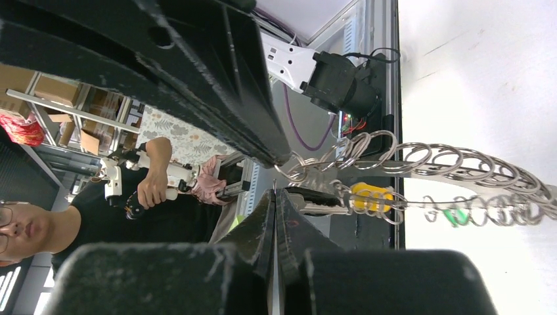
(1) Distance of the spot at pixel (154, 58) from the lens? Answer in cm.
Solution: approx. 10.8 cm
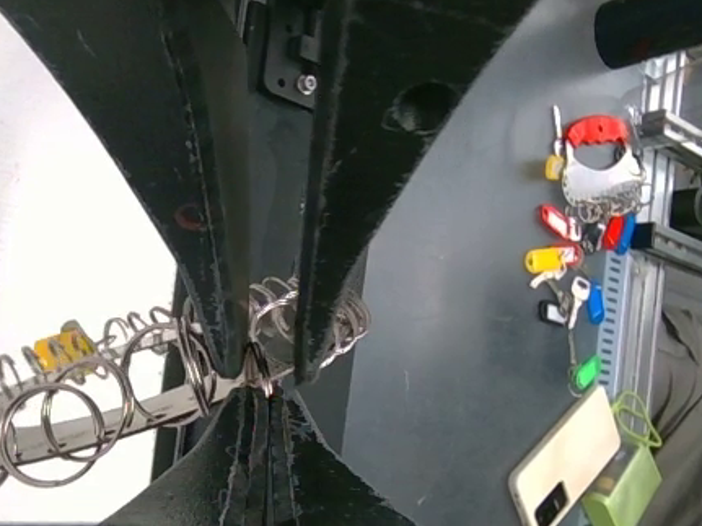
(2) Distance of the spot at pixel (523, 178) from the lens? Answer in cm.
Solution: approx. 69.0 cm
